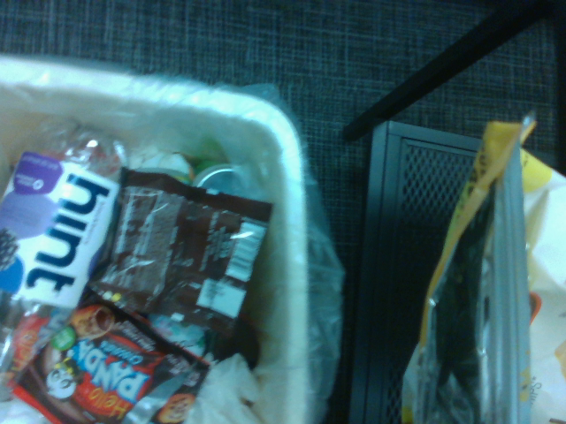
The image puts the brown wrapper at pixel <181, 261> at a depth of 367 mm.
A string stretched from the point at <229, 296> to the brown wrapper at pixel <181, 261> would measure 42 mm.
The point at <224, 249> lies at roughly 363 mm from the camera.
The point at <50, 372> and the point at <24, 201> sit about 116 mm from each other.
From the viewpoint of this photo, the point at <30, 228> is 345 mm away.
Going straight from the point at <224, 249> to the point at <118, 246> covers 75 mm.
